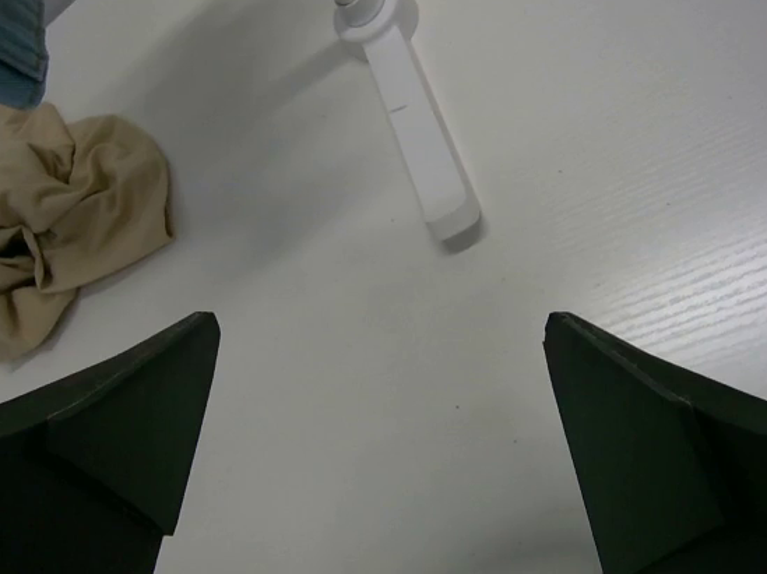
> Relative to the gripper, how far over to the left or right is the blue denim garment seen at [3, 70] (centimeters)?
About 14.4cm left, I think.
> Guess how far the blue denim garment seen at [3, 70] is from the lens. Measure in centimeters.
The camera is 20.8cm from the blue denim garment seen at [3, 70].
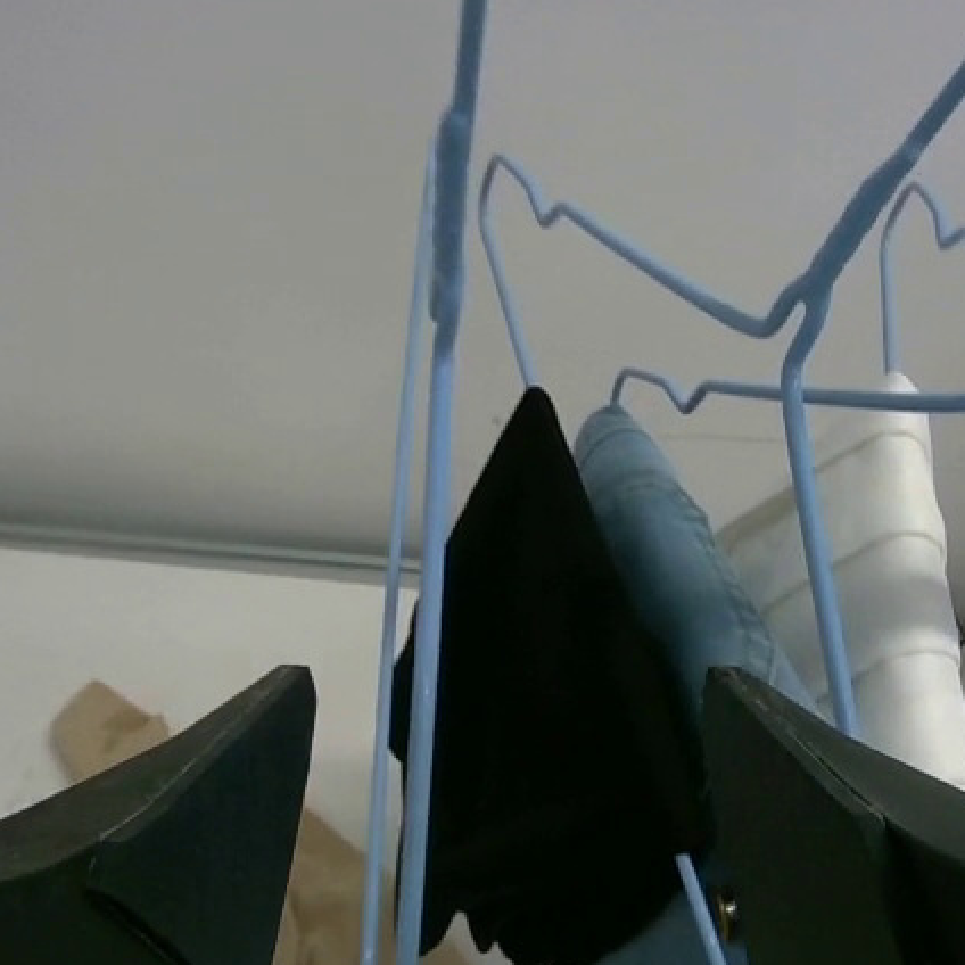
> Relative to the gripper, how far over to the left or right is the blue denim garment seen at [679, 579] (centimeters)?
About 5.6cm right, I think.
> Guess how far the black garment seen at [567, 802] is from the lens. Measure in centimeters.
The camera is 27.2cm from the black garment seen at [567, 802].
